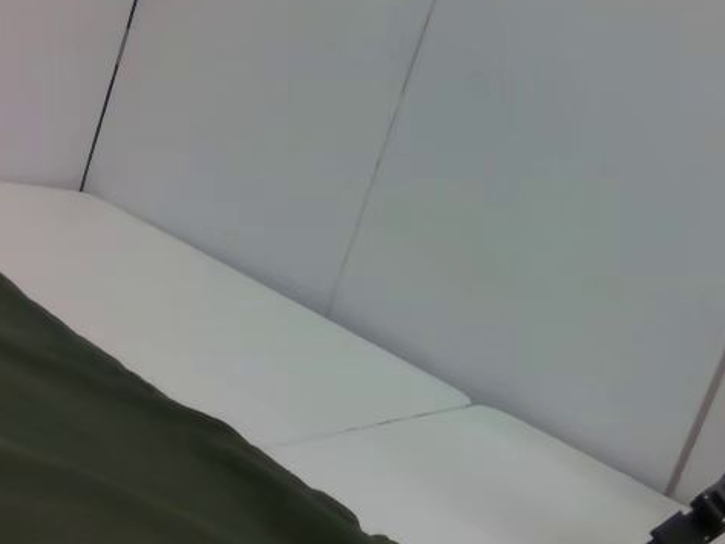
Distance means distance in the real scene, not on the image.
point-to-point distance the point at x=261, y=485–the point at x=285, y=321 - 38.4 cm
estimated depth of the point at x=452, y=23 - 89.6 cm
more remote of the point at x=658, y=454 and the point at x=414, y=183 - the point at x=414, y=183
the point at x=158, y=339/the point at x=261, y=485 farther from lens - the point at x=158, y=339
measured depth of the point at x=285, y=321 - 88.6 cm
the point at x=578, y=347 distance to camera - 82.7 cm
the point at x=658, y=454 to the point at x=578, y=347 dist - 11.1 cm
